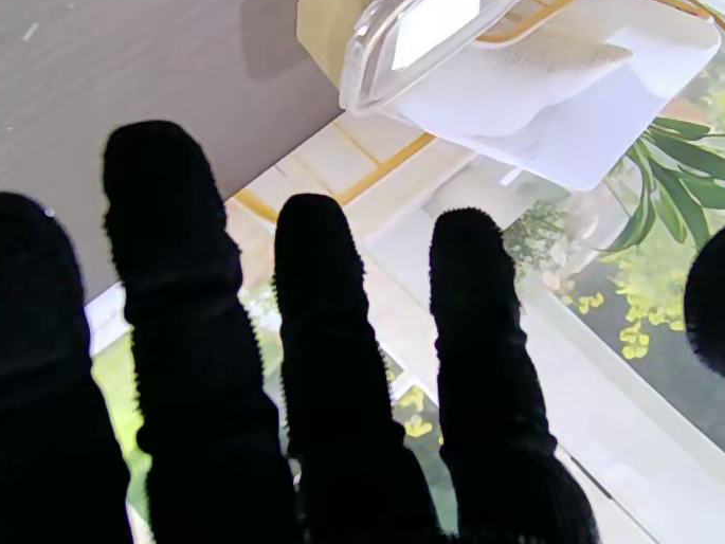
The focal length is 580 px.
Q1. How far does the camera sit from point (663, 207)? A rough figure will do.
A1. Around 51 cm.

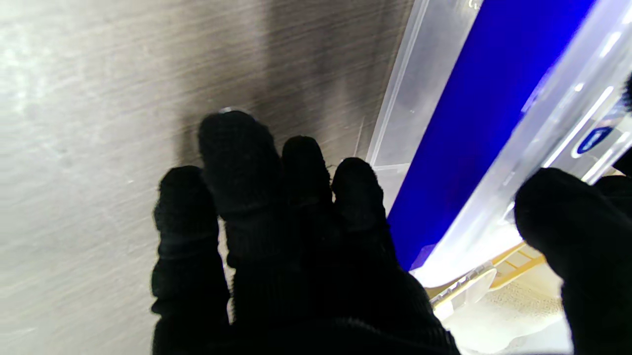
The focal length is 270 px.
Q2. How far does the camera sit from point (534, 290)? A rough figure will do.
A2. Around 49 cm.

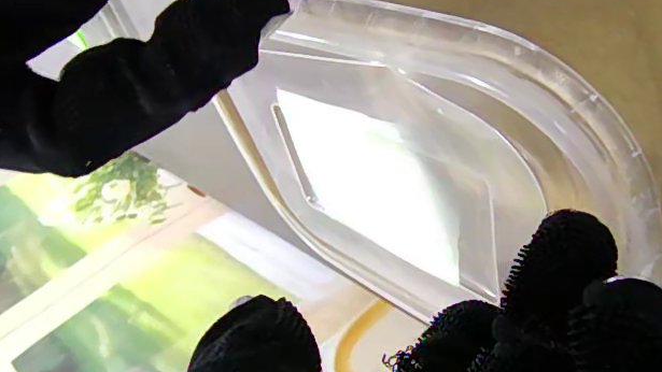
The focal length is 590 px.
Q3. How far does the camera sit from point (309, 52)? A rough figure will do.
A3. Around 15 cm.

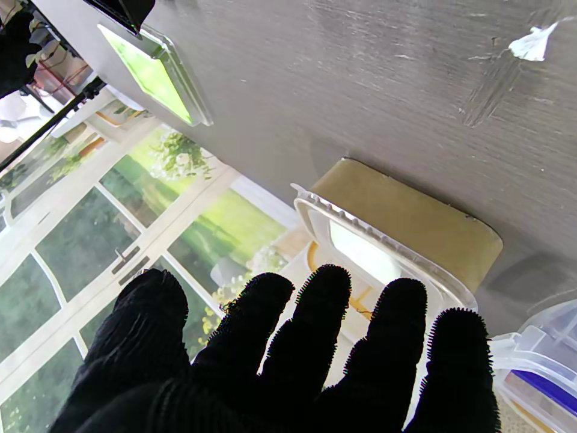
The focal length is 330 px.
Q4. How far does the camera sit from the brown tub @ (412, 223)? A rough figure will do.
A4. Around 26 cm.

